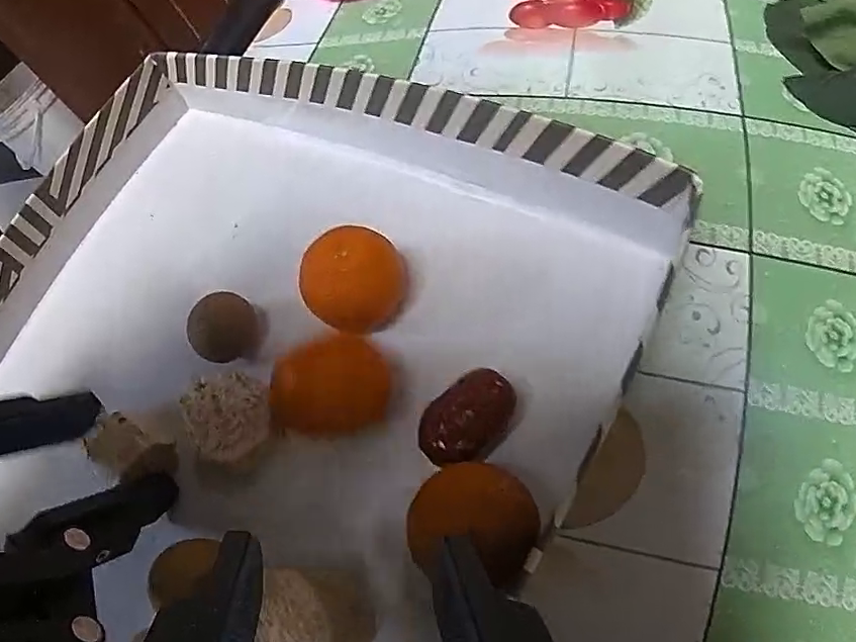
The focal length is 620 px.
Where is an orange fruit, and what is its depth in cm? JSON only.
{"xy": [354, 275], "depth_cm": 17.3}
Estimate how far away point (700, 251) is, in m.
0.163
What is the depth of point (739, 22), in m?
0.188
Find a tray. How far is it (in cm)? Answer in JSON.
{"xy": [539, 234], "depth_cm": 18.2}
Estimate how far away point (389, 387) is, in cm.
17.3
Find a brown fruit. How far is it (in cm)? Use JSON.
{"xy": [477, 498], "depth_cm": 13.8}
